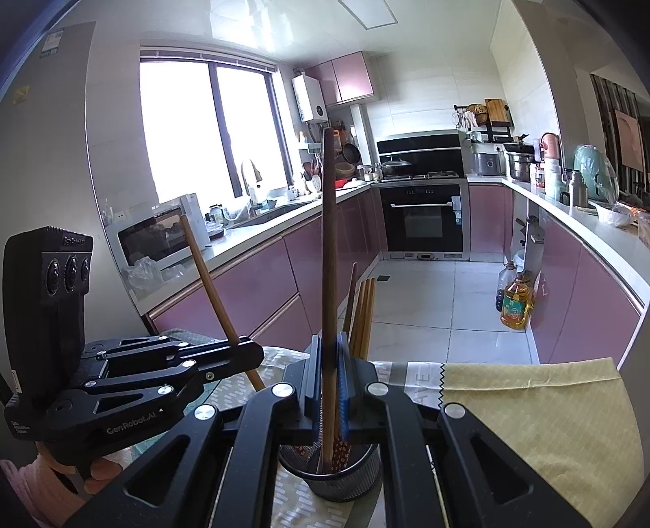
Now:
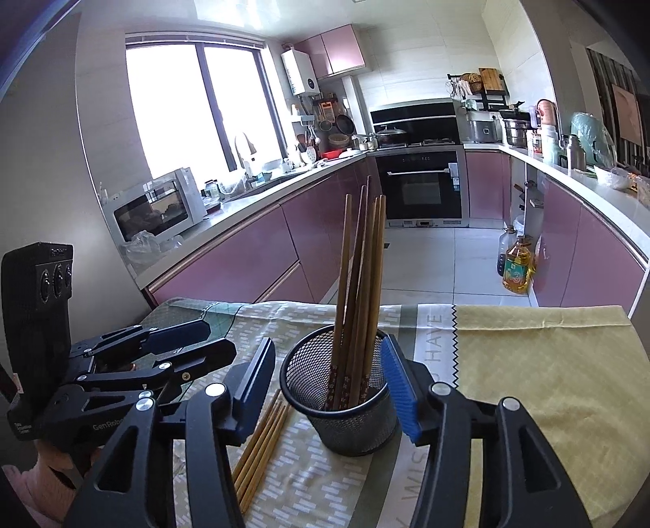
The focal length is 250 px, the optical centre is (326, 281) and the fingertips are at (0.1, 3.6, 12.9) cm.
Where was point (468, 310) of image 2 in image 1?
[456, 369]
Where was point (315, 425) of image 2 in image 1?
[304, 479]
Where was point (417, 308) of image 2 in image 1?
[407, 366]
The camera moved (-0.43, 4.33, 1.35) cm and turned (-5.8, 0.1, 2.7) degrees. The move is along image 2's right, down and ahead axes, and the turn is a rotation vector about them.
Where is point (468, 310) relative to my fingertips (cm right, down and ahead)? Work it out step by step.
Match in image 1: (456, 369)
Lens distortion: too large to triangulate
Depth ~ 28.6 cm
Right of the camera ~ 18.4 cm
Down from the camera ~ 3.8 cm
From the fingertips = (right, down, depth) - fingertips = (18.4, 3.8, 28.6) - (0.1, 3.6, 12.9) = (18.3, 0.2, 15.7) cm
Between the fingers? no
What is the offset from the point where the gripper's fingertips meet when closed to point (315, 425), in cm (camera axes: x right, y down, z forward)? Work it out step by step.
Match in image 1: (304, 479)
Lens distortion: too large to triangulate
Depth ~ 17.1 cm
Right of the camera ~ -0.9 cm
Down from the camera ~ 11.3 cm
From the fingertips = (right, down, depth) - fingertips = (-0.9, 11.3, 17.1) - (0.1, 3.6, 12.9) = (-1.0, 7.7, 4.2) cm
Between the fingers? no
